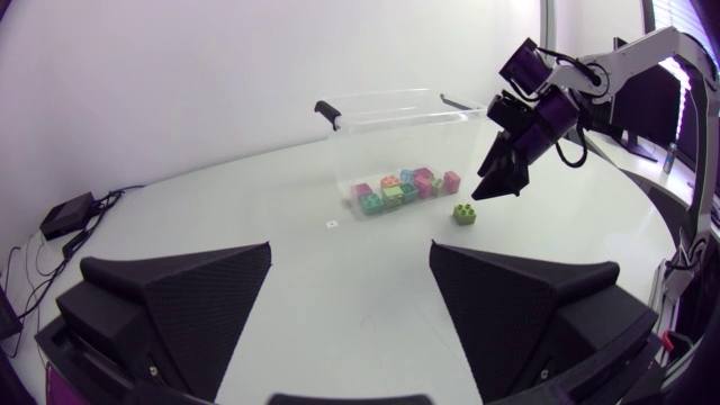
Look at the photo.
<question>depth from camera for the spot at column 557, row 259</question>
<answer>approximately 12.0 inches</answer>
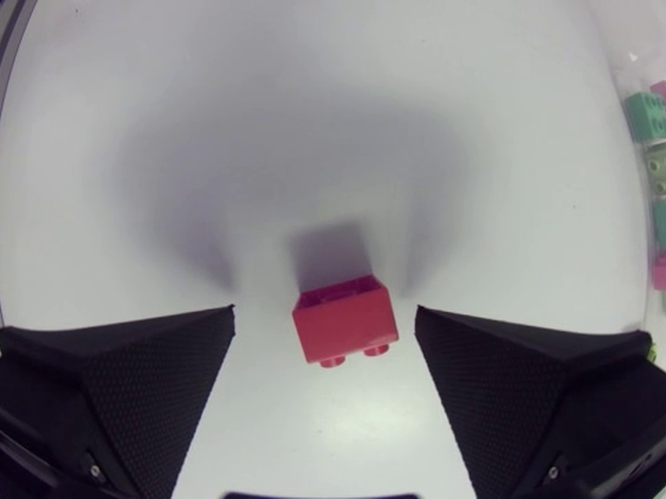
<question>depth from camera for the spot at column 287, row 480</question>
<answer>approximately 5.4 inches</answer>
